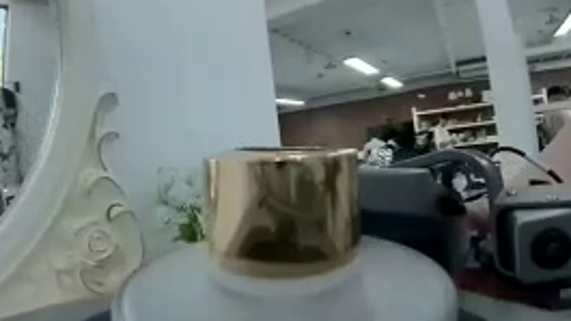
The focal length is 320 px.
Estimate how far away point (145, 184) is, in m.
0.52
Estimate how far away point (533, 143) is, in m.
2.06
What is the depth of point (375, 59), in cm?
506.7
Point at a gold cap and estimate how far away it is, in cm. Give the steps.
Location: (281, 212)
Opposite edges: (282, 149), (282, 276)
Apparent size = 276 − 149 = 127 px
True size ≈ 3.1 cm
Distance = focal length × true size ÷ apparent size = 320 × 3.1 ÷ 127 = 7.8 cm
